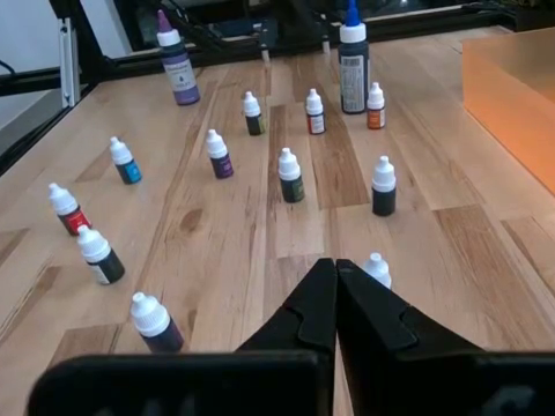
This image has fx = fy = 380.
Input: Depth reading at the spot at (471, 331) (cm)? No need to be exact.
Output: ~21 centimeters
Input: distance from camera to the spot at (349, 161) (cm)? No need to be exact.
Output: ~37 centimeters
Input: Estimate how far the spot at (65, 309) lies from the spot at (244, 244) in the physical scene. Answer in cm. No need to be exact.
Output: ~13 centimeters
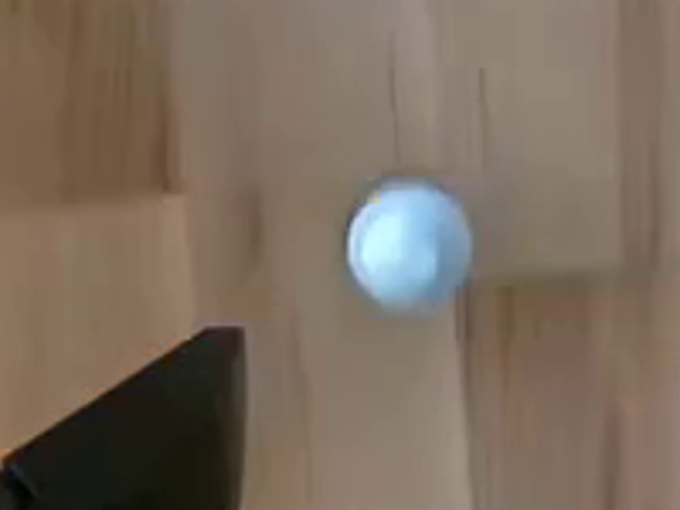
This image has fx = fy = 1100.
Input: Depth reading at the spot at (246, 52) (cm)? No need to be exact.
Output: ~18 centimeters
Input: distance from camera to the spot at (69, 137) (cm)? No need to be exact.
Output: ~19 centimeters
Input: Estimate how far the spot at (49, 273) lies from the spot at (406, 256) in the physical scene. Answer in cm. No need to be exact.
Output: ~7 centimeters
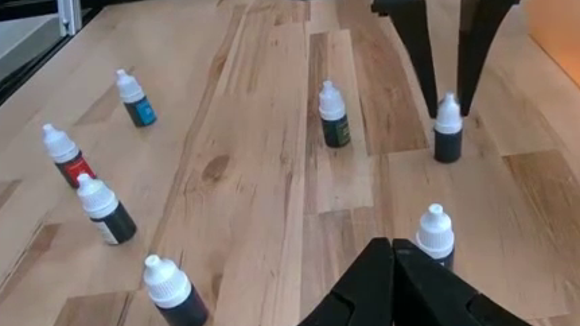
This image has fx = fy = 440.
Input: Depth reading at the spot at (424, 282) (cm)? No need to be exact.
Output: ~8 centimeters
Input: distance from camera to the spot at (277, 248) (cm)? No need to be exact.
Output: ~25 centimeters
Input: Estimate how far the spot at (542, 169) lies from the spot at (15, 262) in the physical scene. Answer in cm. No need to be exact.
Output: ~33 centimeters
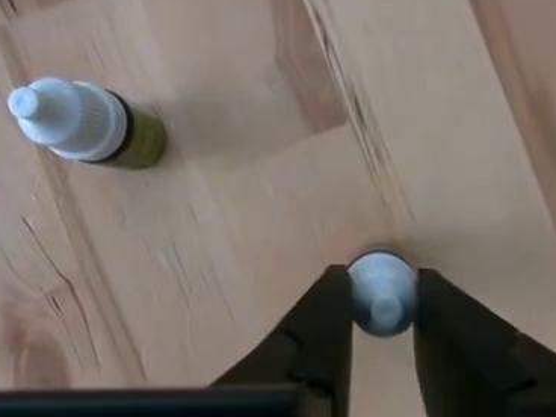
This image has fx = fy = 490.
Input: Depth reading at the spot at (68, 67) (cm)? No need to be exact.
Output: ~15 centimeters
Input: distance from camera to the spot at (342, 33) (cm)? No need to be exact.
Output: ~14 centimeters
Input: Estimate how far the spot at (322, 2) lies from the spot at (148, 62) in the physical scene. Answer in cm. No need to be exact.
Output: ~5 centimeters
